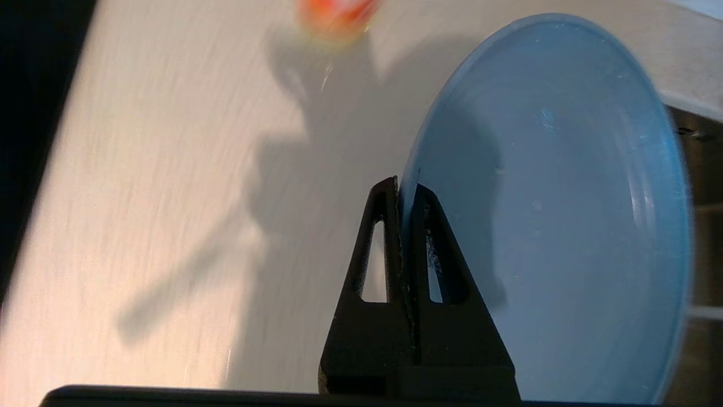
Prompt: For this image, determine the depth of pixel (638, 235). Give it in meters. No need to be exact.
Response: 0.20

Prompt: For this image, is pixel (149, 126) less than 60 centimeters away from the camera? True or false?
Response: true

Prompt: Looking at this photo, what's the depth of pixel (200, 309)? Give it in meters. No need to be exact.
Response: 0.23

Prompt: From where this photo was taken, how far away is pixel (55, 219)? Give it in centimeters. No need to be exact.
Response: 22

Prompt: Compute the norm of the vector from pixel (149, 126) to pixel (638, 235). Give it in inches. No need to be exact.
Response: 12

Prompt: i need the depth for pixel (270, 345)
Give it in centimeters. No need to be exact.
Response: 24

